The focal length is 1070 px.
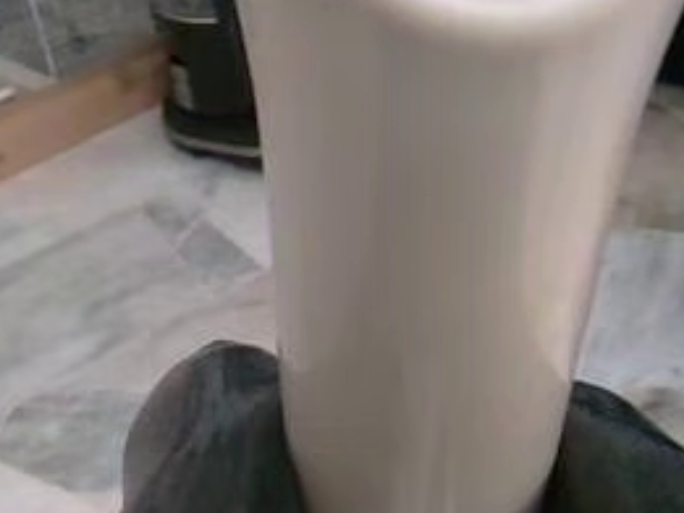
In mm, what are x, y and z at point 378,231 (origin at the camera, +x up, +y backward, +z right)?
(1, -63, 2)

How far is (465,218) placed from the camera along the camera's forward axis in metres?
0.06

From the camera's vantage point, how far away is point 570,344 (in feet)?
0.24

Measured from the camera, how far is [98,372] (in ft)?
4.14

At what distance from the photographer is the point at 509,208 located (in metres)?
0.06

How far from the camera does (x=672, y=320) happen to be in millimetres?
1226

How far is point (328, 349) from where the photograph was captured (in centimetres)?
7.1

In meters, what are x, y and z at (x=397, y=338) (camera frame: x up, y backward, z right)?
(-0.005, -0.067, 0.004)

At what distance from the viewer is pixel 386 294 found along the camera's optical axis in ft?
0.21

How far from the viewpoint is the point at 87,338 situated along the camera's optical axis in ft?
4.33

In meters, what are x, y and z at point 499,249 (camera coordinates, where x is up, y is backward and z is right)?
(0.000, -0.063, 0.009)

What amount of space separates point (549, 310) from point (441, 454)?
0.043 feet

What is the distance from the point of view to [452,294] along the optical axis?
0.07m
